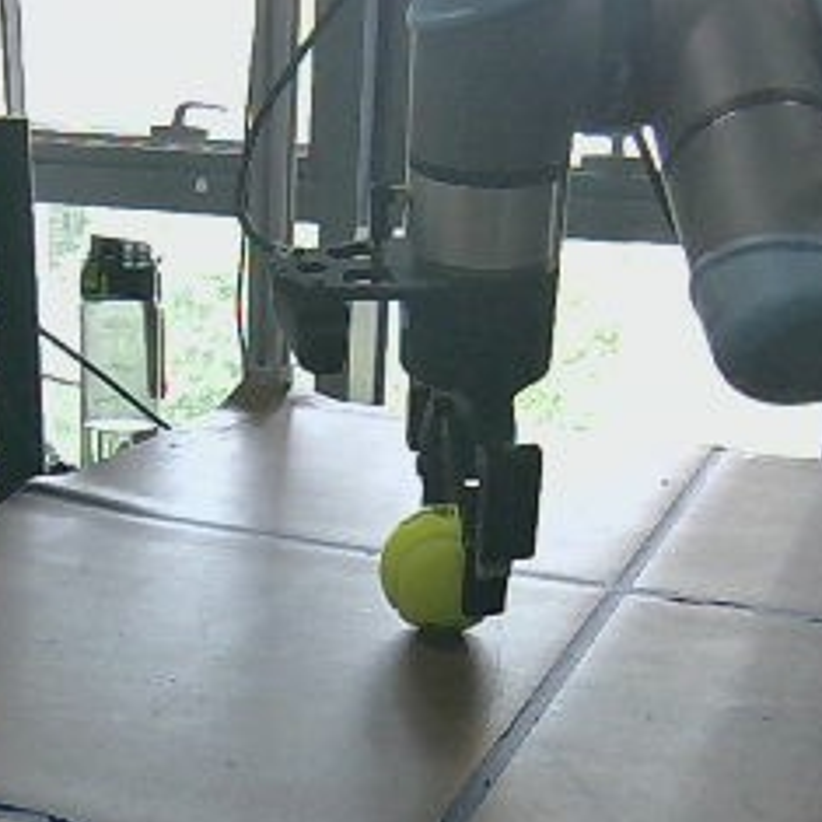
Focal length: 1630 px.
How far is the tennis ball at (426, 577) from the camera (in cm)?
83.6
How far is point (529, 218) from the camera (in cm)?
72.8
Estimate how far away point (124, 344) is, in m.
1.388
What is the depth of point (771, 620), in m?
0.894
